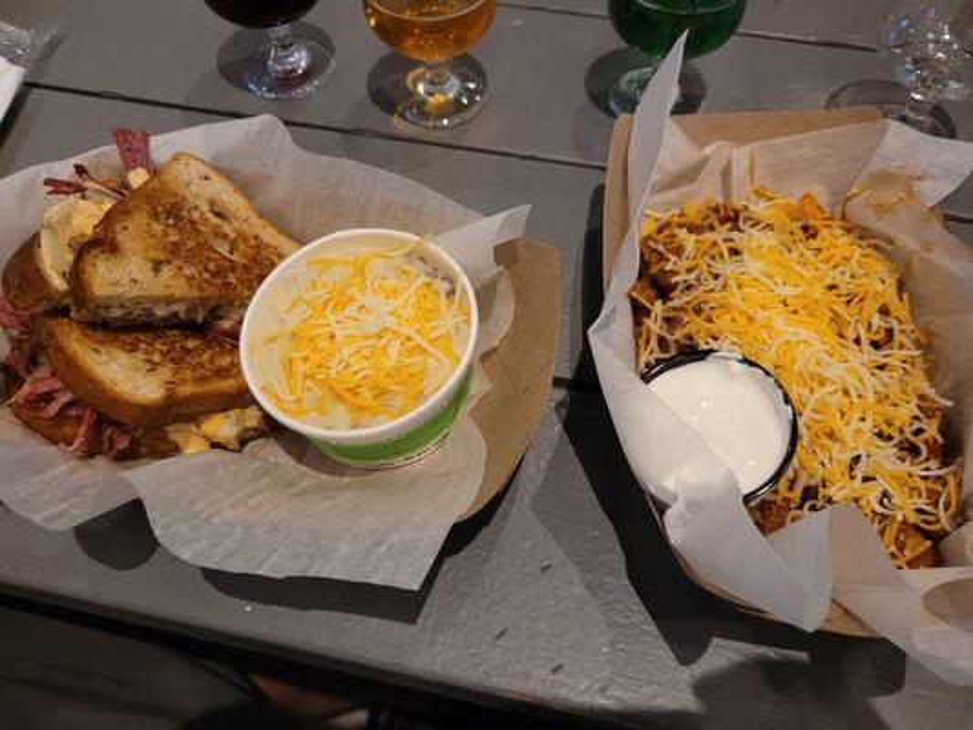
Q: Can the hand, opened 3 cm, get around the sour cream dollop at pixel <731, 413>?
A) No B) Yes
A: A
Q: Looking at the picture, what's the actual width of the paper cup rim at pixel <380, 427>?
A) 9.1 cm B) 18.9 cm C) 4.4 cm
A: A
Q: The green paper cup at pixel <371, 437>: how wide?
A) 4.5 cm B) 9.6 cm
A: B
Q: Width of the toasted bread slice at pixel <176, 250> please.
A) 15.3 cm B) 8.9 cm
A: B
